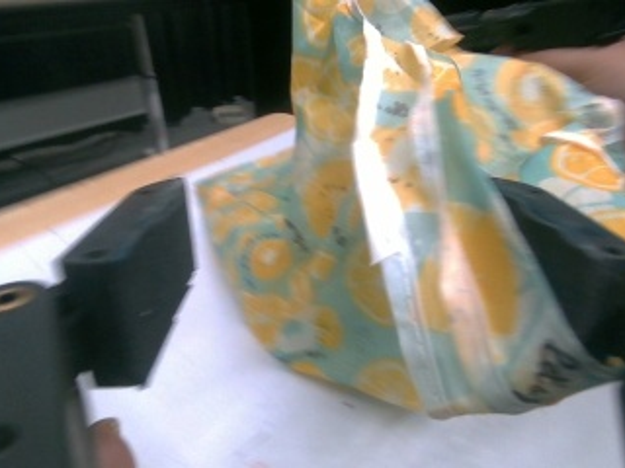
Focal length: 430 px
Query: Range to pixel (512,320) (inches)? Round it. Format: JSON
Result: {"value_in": 4}
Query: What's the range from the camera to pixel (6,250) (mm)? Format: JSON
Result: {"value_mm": 371}
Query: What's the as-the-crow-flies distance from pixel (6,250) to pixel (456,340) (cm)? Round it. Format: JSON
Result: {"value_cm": 41}
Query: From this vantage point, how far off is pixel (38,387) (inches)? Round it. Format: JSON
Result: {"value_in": 2}
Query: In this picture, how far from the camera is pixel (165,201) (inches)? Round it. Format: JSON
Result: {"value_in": 4}
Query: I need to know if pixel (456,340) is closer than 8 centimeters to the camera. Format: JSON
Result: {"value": false}
